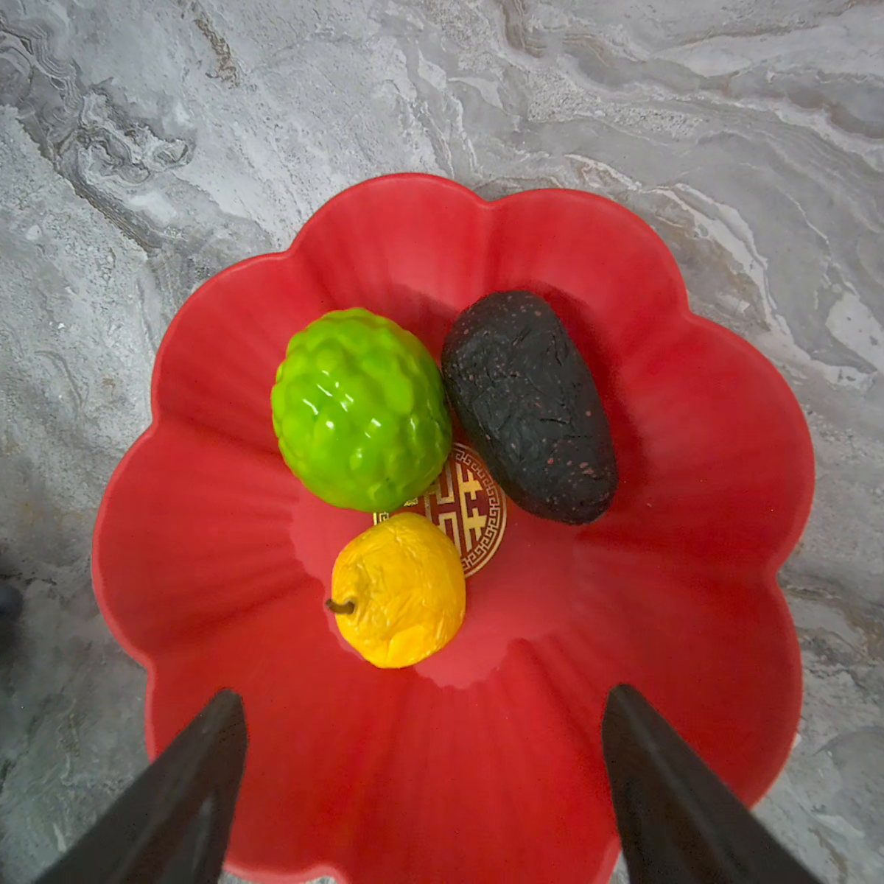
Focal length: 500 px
Query: From the camera's own point of view, is the red fruit bowl seen at x=665, y=458 toward its left or right?
A: left
B: right
Result: B
Query: Want the red fruit bowl seen at x=665, y=458 farther from the image centre? Push it from which side, left or right?
A: left
B: right
Result: A
Query: If you convert top-origin pixel y to y-up coordinates using y' = height - y, which has the larger y', the yellow fruit seen at x=396, y=591 or the bumpy green ball seen at x=359, y=410?
A: the yellow fruit
B: the bumpy green ball
Result: B
